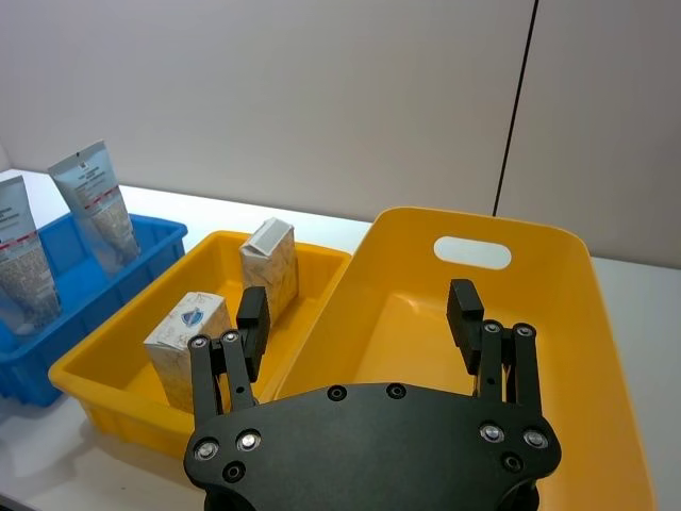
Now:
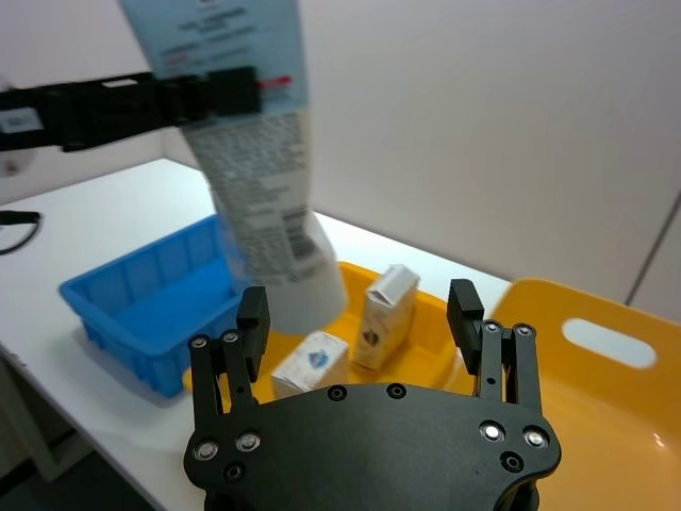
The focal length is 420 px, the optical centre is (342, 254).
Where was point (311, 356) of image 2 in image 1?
[185, 316]
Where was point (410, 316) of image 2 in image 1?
[294, 269]
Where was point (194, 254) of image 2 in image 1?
[56, 257]
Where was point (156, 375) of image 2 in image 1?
[22, 383]
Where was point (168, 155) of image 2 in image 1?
[16, 164]
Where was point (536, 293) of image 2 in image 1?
[403, 221]
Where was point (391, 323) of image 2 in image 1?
[271, 275]
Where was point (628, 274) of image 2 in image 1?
[485, 195]
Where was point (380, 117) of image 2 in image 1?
[235, 84]
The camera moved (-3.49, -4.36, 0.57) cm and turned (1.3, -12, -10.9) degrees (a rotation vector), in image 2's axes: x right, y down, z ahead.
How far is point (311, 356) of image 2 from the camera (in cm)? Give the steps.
Same point in image 1: (185, 316)
Lens distortion: small
With the camera's turn undone = (185, 316) rotated by (-1.3, 12, 10.9) degrees = (269, 301)
Parallax in y = 301 - 356 = -55 px
Pixels from centre = 301 - 254 = 47 px
Depth = (focal length · move down - pixels from centre · move ahead) / parallax = (420 · (-4.36) - 47 · 0.57) / (-55) = (-1831.2 - 26.79) / (-55) = -1857.99 / (-55) = 33.8 cm
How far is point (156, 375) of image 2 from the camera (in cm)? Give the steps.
Same point in image 1: (22, 383)
Lens distortion: small
With the camera's turn undone = (22, 383) rotated by (-1.3, 12, 10.9) degrees = (126, 329)
Parallax in y = 329 - 375 = -46 px
Pixels from centre = 329 - 254 = 75 px
Depth = (focal length · move down - pixels from centre · move ahead) / parallax = (420 · (-4.36) - 75 · 0.57) / (-46) = (-1831.2 - 42.75) / (-46) = -1873.95 / (-46) = 40.7 cm
